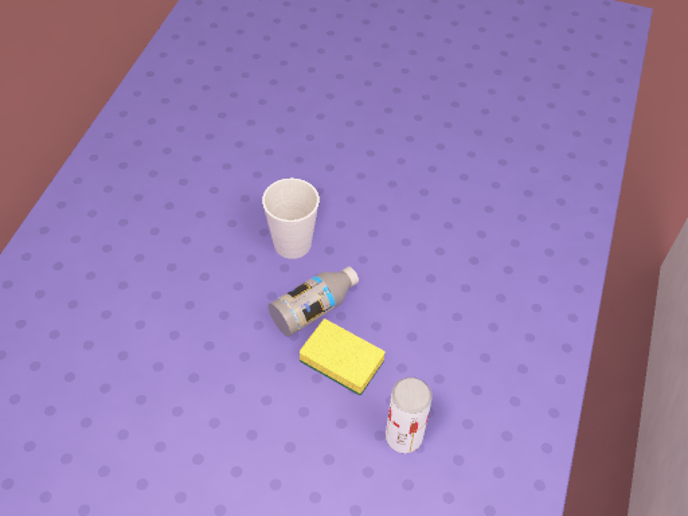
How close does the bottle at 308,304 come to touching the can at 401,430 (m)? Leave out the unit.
0.194
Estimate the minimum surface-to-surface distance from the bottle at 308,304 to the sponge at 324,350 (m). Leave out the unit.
0.008
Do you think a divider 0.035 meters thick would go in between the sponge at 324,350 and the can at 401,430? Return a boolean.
True
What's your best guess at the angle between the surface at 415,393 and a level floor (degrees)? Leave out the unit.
0
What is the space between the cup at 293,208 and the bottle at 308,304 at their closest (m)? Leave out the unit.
0.061
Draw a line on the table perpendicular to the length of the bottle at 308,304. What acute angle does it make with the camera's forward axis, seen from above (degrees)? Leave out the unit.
37
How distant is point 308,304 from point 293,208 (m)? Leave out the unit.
0.189
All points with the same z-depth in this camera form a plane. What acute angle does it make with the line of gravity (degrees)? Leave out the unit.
54
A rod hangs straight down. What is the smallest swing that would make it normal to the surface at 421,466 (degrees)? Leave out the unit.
0
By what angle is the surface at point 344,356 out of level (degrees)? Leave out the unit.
0
